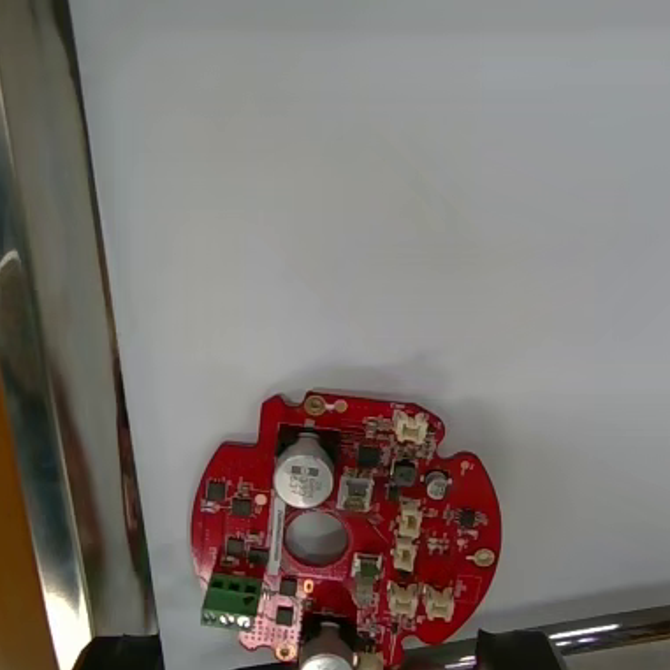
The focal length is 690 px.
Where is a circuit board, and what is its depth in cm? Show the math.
Location: (407, 535)
Edge pixels: (198, 493), (492, 570)
Apparent size = sqrt((492 - 198)^2 + (570 - 493)^2) = 304 px
True size ≈ 8.9 cm
Distance from the camera = focal length * true size / apparent size = 690 * 8.9 / 304 = 20.2 cm
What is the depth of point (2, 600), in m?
0.197
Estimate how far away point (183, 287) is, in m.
0.181
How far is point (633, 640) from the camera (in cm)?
23.4
